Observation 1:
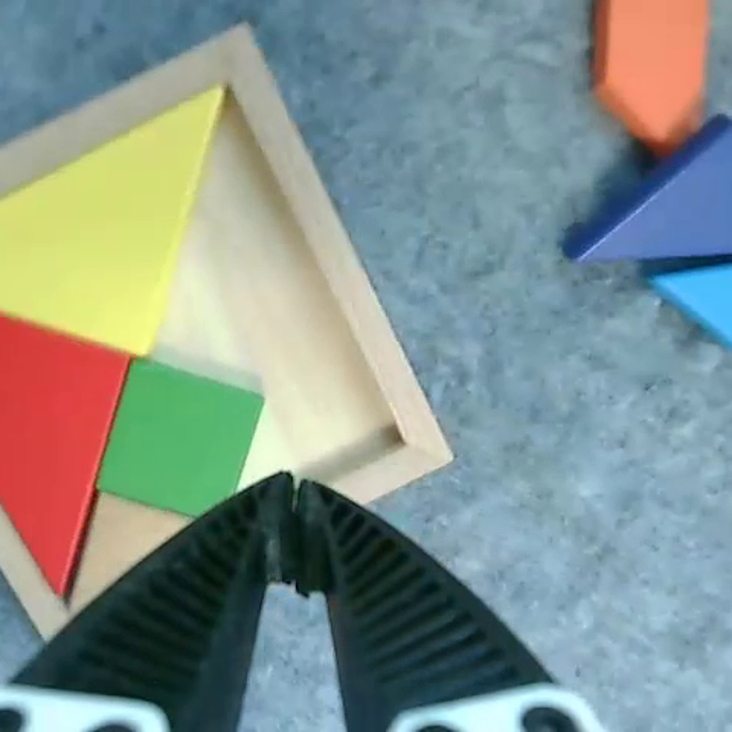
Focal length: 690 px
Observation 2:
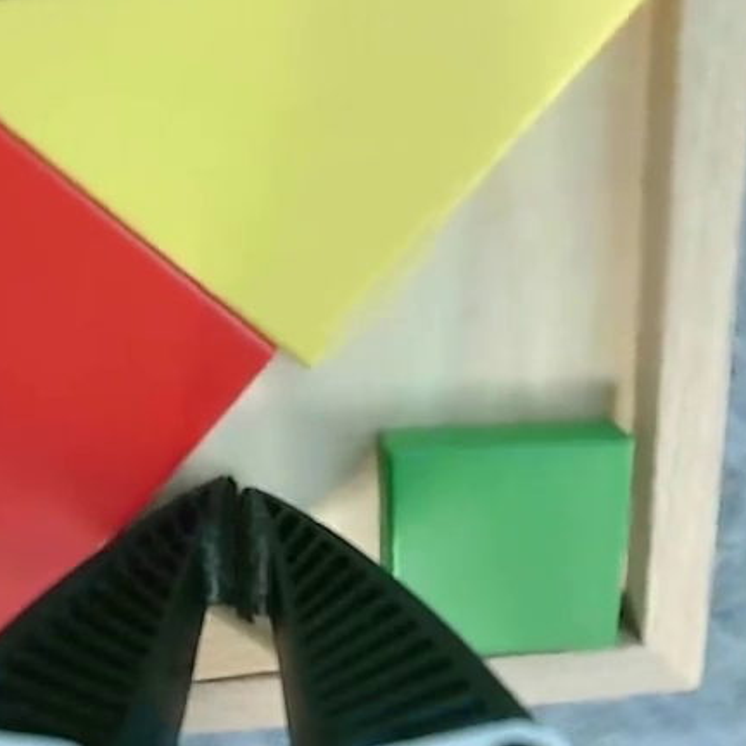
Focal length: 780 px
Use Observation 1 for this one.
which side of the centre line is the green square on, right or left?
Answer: left
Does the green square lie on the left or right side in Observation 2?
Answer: right
